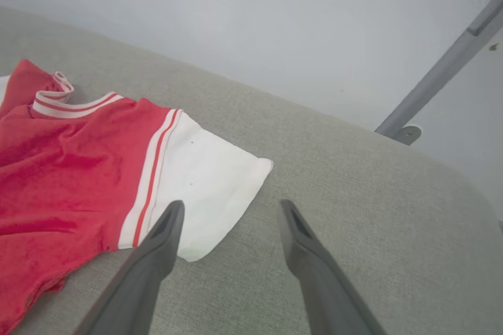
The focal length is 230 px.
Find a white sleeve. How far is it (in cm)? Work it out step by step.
Location: (212, 175)
Edge pixels: (160, 172), (240, 216)
Size in the image = √((240 - 160)² + (216 - 172)²) = 91 px
Physical size ≈ 8.9 cm
Depth = focal length · physical size / size in the image = 230 · 8.9 / 91 = 22.5 cm
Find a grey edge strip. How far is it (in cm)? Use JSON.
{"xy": [446, 69], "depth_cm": 36.9}
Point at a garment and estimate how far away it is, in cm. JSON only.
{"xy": [59, 176], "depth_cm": 20.9}
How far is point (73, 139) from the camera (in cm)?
21.6
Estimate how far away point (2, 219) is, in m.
0.18
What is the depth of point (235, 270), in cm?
19.5
